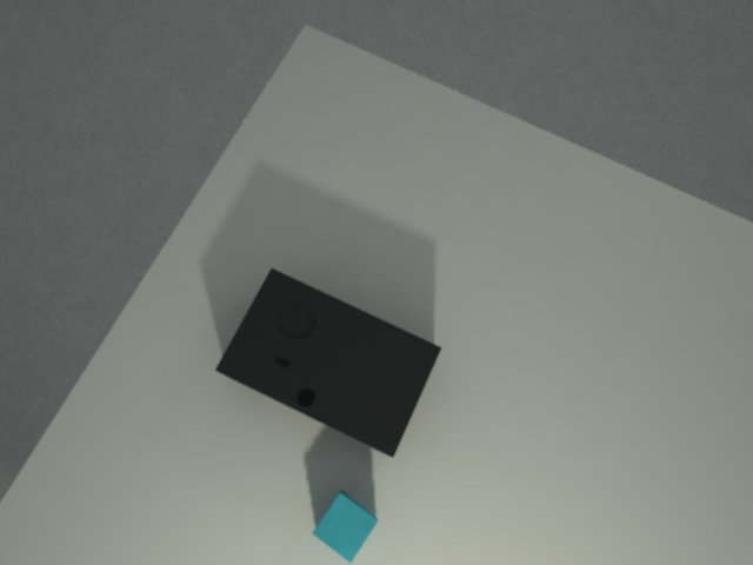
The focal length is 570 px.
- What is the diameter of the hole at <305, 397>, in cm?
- roughly 1.9 cm
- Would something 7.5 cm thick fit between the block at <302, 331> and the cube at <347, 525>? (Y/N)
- N
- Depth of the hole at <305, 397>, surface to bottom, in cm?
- roughly 1.5 cm
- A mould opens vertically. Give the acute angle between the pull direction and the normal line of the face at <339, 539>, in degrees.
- roughly 0°
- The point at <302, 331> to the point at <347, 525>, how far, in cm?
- roughly 18.7 cm
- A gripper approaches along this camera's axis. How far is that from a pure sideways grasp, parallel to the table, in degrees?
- roughly 74°
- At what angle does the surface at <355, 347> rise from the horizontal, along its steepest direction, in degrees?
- roughly 0°
